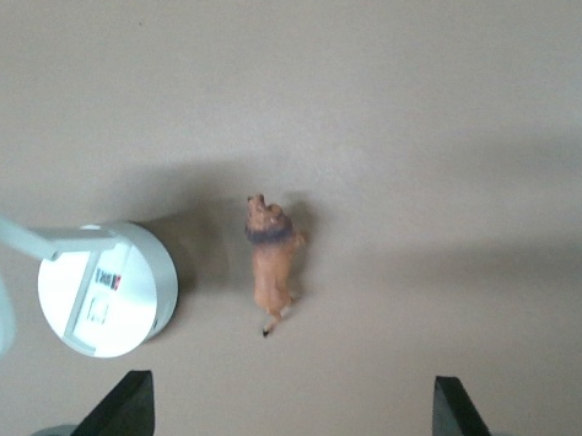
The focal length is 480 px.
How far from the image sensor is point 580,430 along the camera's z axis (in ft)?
1.196

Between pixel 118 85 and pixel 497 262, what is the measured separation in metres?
0.360

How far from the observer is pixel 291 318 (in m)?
0.417

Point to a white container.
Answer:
(106, 289)

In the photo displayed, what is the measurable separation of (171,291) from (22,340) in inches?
7.22

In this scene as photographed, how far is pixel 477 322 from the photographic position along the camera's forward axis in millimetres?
377

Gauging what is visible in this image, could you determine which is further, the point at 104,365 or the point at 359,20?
the point at 104,365

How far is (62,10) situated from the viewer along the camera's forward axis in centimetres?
44.3

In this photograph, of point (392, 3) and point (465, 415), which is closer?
point (465, 415)

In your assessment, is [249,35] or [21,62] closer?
[249,35]

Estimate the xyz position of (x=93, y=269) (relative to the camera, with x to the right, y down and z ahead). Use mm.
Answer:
(-174, 46, 433)

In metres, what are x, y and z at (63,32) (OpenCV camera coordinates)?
(-0.205, -0.168, 0.445)

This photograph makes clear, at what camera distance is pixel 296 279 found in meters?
0.412

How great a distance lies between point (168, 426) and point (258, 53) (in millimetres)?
354

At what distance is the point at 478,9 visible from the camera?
354 mm

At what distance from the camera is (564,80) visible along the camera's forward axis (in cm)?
34.3

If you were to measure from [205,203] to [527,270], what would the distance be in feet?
0.901

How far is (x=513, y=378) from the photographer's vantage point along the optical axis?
0.374 m

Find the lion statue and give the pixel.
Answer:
[270, 263]
